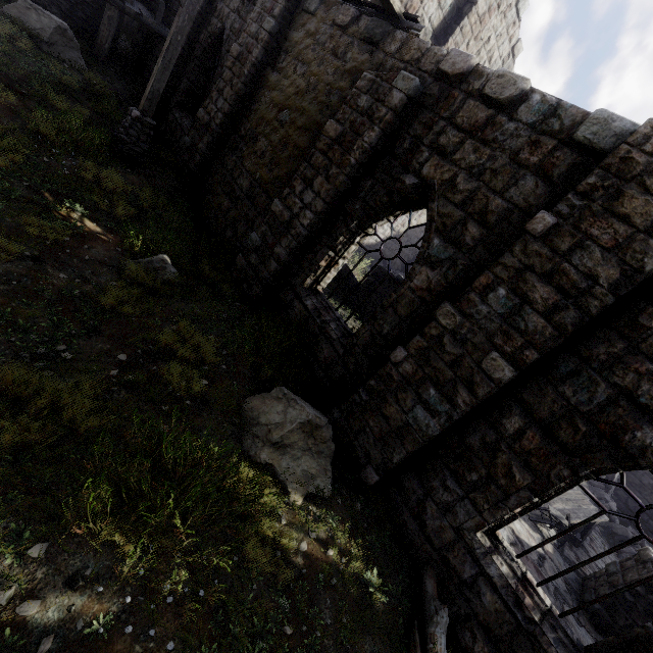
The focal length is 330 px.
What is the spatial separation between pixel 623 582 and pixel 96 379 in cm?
1100

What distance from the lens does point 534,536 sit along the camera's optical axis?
8367 mm

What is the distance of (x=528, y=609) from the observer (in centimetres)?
421

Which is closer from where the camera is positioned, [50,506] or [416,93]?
[50,506]

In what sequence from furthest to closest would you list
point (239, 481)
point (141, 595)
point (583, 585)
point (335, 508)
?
point (583, 585) > point (335, 508) > point (239, 481) > point (141, 595)

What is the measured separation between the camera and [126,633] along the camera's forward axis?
8.56ft

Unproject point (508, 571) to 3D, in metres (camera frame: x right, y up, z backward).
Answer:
(2.48, -3.34, -4.44)

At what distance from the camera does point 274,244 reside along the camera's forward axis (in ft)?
24.3

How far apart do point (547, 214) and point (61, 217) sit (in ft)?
27.4

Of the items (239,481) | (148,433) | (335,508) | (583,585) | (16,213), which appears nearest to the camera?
(148,433)

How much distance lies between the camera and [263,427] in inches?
189

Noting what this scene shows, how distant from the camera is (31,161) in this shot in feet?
22.0

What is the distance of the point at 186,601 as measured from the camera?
298 centimetres

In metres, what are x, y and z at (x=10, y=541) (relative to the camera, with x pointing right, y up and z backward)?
(-2.55, -1.73, -2.63)

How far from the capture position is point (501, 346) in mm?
4391

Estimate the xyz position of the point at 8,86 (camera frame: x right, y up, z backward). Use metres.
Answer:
(-7.71, 5.83, -7.92)

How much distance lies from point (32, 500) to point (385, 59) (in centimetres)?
865

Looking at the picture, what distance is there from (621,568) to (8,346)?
12633 millimetres

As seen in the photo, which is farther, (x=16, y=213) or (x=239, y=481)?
(x=16, y=213)

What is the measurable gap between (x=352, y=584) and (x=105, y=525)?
287 cm

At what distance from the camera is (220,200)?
31.2ft

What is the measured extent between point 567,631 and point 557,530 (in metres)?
5.89
